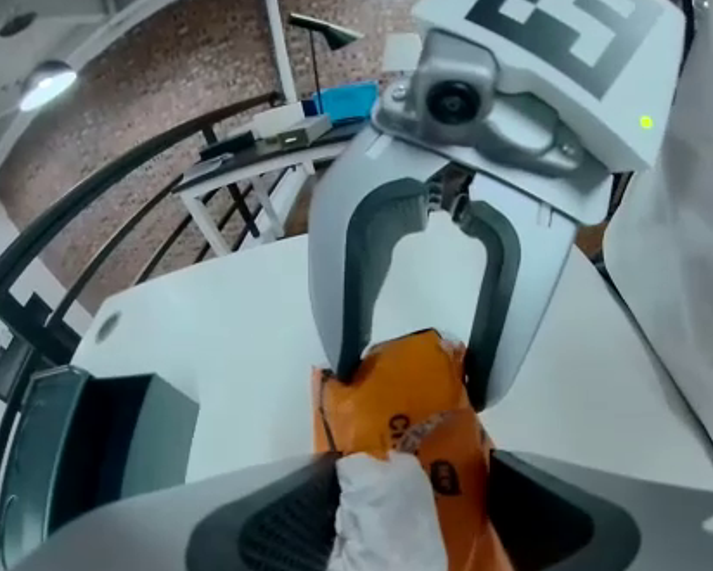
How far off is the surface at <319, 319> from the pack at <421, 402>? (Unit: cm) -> 6 cm
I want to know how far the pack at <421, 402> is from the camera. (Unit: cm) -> 10 cm
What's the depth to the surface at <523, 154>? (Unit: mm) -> 80 mm
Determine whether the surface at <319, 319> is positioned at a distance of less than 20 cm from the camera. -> yes
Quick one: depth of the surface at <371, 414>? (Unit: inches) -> 4 in
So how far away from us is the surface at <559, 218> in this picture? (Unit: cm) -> 8 cm
